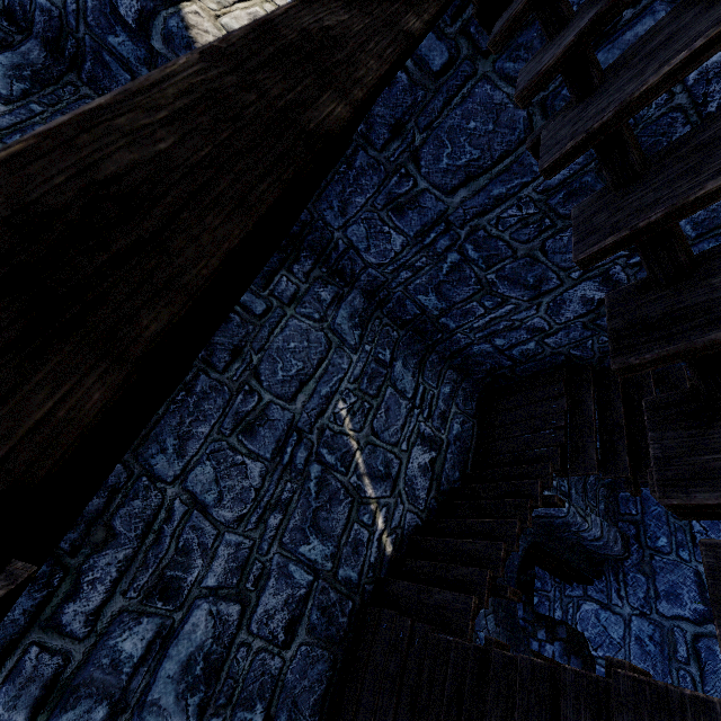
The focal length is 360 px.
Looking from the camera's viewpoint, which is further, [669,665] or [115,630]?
[669,665]

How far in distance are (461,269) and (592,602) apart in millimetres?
7950

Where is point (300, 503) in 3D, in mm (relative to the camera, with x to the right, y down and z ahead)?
(-747, 1767, 4469)

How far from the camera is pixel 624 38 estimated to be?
3.02m

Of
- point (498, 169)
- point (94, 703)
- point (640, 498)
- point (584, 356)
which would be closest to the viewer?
point (94, 703)

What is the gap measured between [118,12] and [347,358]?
491 cm

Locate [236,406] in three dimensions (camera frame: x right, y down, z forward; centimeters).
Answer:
(-153, 56, 443)

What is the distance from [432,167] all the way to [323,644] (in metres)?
5.67

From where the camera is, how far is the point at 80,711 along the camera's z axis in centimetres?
289

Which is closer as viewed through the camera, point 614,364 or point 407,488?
point 614,364

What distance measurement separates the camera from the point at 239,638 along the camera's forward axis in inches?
144

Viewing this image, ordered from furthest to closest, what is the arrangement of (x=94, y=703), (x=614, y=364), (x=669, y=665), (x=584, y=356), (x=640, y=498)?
(x=640, y=498) → (x=669, y=665) → (x=584, y=356) → (x=94, y=703) → (x=614, y=364)

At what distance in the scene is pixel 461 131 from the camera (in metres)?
3.92

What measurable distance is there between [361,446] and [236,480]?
1.80 metres

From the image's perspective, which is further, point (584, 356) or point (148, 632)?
point (584, 356)

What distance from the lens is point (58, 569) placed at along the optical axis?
3.12 m

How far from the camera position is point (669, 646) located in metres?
6.57

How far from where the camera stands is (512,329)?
588 cm

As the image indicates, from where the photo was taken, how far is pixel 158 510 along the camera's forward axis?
3648 millimetres

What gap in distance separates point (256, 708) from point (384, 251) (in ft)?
18.4

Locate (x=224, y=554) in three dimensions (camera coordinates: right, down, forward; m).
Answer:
(-1.45, 2.07, 3.84)

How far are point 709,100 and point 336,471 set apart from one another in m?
5.34

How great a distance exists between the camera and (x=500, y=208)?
175 inches
